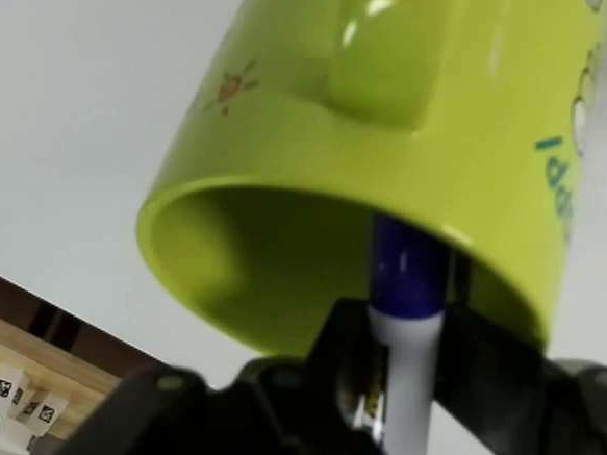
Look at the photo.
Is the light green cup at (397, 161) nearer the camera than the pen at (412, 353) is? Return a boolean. true
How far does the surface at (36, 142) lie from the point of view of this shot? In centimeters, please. 35 centimeters
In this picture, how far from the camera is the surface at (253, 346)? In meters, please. 0.19 meters
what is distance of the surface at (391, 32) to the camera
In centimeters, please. 11 centimeters
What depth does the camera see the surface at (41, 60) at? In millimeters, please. 290 millimeters
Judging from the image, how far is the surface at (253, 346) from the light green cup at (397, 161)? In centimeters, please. 9 centimeters
